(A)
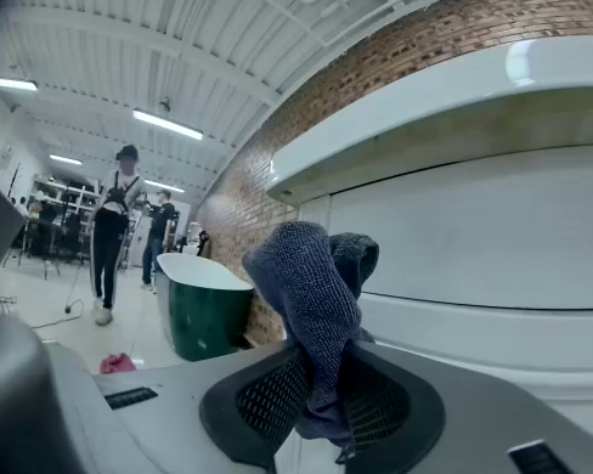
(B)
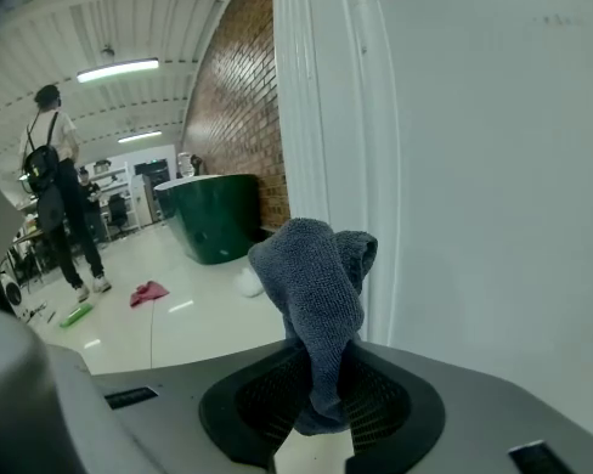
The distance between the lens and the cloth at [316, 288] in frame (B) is 0.076 meters.
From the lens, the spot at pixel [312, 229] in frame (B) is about 0.080 meters away.
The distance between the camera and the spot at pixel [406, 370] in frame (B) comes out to 0.055 meters.
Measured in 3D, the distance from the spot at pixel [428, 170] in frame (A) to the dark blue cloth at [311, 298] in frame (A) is 0.128 meters.
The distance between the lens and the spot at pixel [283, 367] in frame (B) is 0.070 meters.
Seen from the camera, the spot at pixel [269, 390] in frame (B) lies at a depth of 0.061 meters.
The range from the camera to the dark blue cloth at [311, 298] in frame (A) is 0.076 meters.
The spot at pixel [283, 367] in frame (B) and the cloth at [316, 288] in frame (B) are 0.038 meters apart.
